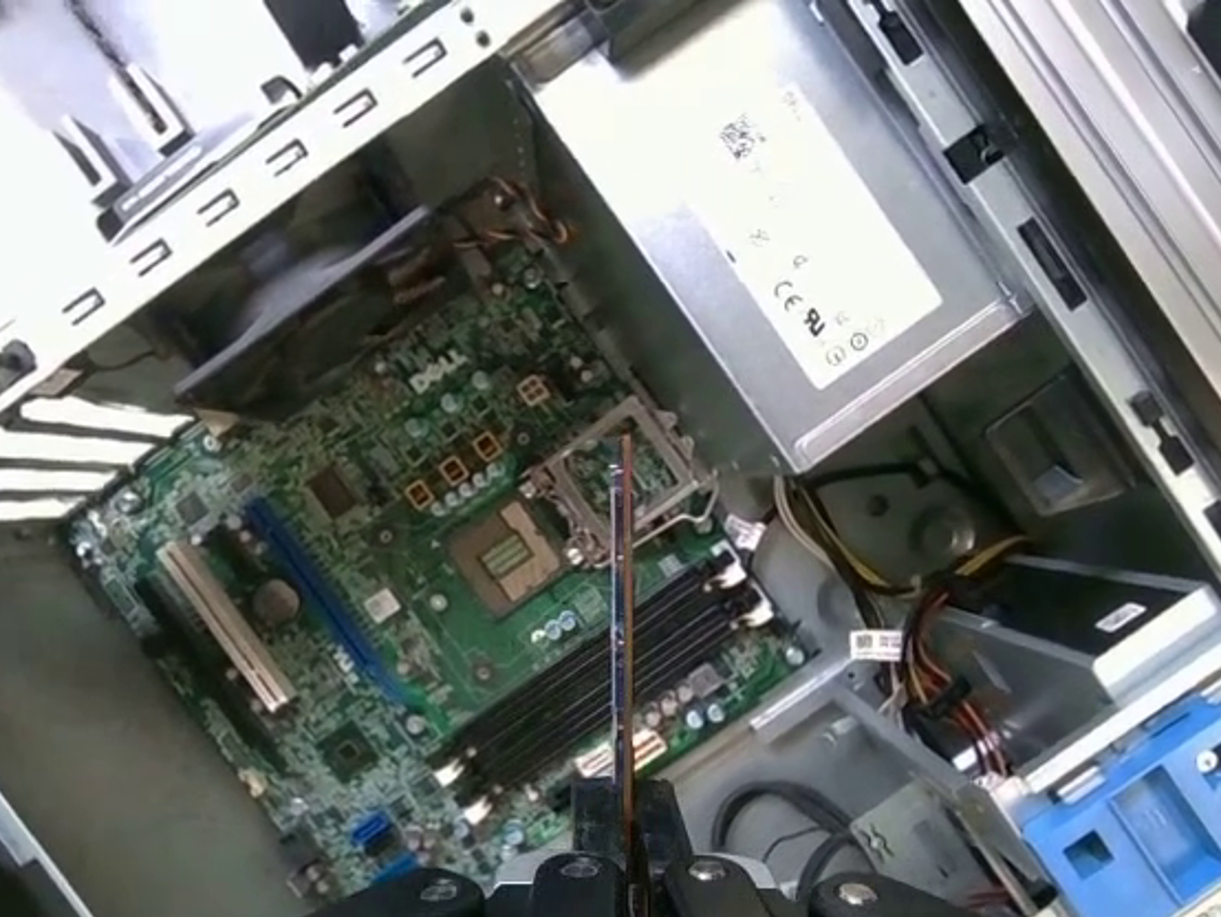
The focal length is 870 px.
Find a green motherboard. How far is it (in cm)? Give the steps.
Location: (382, 534)
Opposite edges: (214, 740), (604, 479)
Span in the image = √((604 - 214)² + (740 - 479)²) = 469 px
Real span ≈ 21.1 cm
Depth = focal length × real span / span in the image = 870 × 21.1 / 469 = 39.1 cm
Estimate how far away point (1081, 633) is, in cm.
26.3
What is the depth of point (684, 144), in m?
0.24
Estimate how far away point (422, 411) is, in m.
0.38
